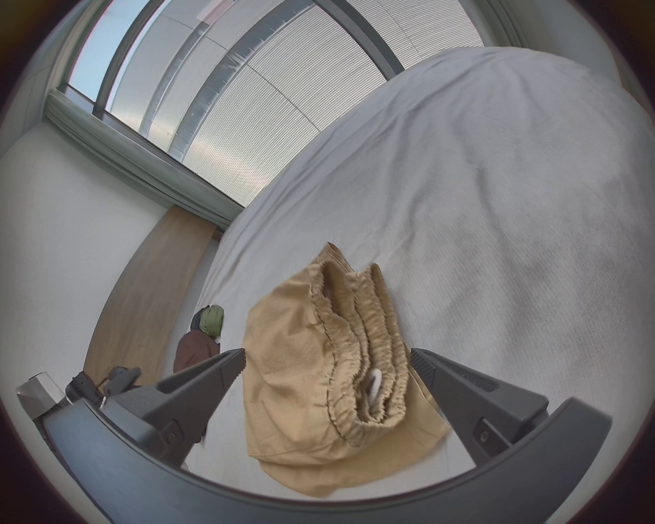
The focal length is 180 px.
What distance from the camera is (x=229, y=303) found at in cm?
49.2

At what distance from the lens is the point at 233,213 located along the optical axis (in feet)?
4.00

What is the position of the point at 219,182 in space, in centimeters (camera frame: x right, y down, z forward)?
(-78.7, -58.3, 110.5)

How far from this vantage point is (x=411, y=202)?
0.20m

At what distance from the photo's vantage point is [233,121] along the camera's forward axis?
0.84 metres

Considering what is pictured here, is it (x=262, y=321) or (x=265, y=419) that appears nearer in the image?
(x=265, y=419)

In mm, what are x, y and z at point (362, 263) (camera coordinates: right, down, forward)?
(44, 2, 213)

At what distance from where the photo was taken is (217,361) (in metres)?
0.07

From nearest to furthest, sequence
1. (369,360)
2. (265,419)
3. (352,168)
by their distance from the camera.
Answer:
(369,360) < (265,419) < (352,168)

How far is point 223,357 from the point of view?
7.3 cm

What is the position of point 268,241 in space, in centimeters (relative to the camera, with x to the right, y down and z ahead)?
(-16.4, -5.8, 47.9)

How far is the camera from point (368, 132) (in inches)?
16.00

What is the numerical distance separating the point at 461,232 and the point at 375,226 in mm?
107

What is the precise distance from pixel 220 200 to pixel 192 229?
0.959ft

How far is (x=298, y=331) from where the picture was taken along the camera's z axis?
0.19 meters

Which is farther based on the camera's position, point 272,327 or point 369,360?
point 272,327

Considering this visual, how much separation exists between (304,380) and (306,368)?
1.3 centimetres

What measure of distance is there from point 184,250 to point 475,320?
54.39 inches

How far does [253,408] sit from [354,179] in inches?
16.09

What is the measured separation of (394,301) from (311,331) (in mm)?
92

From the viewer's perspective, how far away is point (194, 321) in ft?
1.70

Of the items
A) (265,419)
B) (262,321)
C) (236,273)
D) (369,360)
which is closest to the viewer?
(369,360)

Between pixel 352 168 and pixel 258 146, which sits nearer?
pixel 352 168
